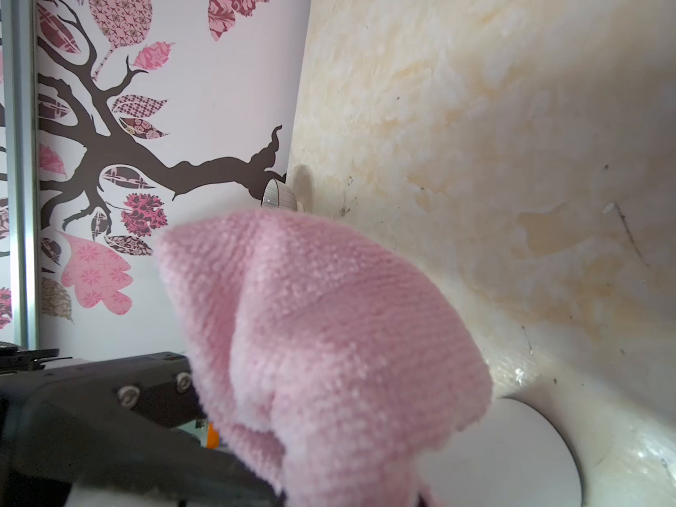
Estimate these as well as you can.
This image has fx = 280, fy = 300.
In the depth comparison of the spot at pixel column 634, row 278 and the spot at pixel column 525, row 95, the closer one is the spot at pixel column 634, row 278.
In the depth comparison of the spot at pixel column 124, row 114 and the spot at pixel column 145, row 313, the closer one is the spot at pixel column 124, row 114.
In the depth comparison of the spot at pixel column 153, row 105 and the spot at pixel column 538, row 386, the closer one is the spot at pixel column 538, row 386.
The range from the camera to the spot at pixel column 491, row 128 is twenty-one centimetres.
